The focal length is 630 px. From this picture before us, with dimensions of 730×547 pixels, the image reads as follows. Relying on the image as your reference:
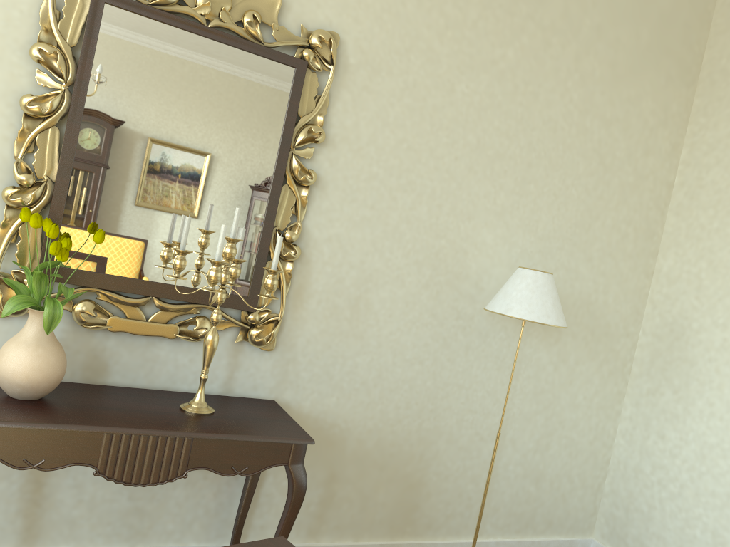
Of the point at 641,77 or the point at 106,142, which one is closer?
the point at 106,142

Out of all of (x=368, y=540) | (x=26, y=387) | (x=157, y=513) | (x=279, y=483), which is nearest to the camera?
(x=26, y=387)

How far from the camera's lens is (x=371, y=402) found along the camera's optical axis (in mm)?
2964

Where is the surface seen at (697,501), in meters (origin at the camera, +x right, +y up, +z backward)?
(1.69, -1.16, -3.21)

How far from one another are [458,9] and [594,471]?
2.65m

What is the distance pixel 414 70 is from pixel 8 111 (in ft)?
5.36

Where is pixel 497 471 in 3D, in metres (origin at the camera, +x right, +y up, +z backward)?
(0.70, -1.05, -3.35)

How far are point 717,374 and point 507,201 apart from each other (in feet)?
4.60

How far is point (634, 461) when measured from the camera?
141 inches

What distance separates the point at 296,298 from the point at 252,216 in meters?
0.42

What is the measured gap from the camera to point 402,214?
291 cm

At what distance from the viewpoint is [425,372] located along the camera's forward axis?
3.07 metres

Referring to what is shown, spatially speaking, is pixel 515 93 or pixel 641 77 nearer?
pixel 515 93

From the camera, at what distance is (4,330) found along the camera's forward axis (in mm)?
2270

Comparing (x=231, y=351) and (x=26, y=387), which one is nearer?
(x=26, y=387)

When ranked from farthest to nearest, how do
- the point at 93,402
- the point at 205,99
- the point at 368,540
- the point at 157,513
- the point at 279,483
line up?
the point at 368,540 → the point at 279,483 → the point at 157,513 → the point at 205,99 → the point at 93,402

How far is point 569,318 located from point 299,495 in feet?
6.14

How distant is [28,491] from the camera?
2.37 meters

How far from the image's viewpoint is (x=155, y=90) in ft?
7.67

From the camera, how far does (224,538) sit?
273 cm

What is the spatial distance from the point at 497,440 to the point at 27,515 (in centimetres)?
196

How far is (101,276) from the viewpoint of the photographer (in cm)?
233

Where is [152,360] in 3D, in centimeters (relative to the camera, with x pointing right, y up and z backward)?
(-84, -35, -251)
